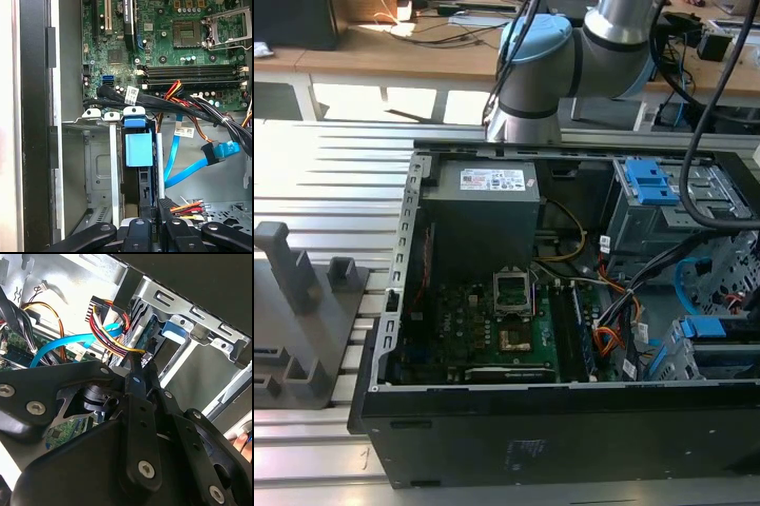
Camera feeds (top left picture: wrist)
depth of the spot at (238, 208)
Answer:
29.5 centimeters.
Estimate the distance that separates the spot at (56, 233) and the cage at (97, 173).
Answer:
16.5 centimeters.
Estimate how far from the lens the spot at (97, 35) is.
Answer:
31.6 centimeters.
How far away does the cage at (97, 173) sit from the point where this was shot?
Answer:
32.0 centimeters.
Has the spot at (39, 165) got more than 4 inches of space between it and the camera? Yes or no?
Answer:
Yes.
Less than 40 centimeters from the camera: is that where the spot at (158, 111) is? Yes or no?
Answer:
Yes.
